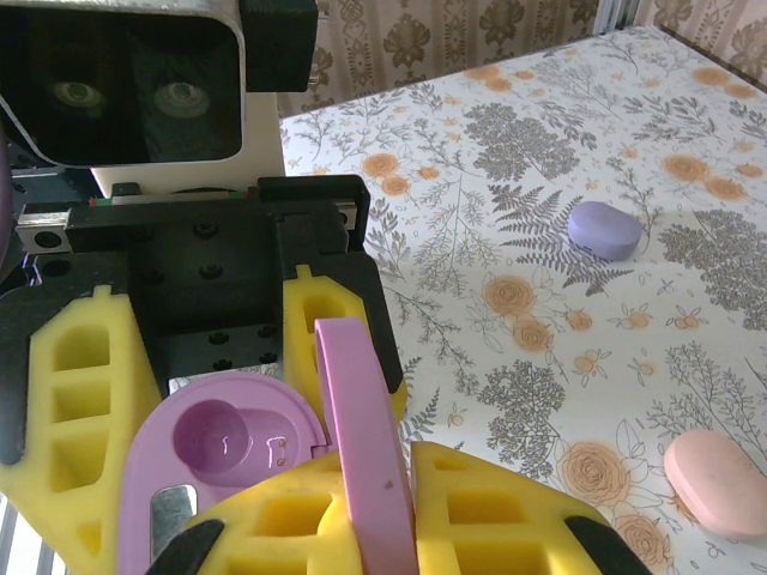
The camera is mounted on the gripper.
I'm wondering whether the mauve pebble-shaped charging case located at (601, 228) is less wide than 30 mm.
a) Yes b) No
b)
Tell me how far into the scene the mauve pebble-shaped charging case located at (601, 228) sits, measured from the camera.
a) 716 mm b) 386 mm
b)
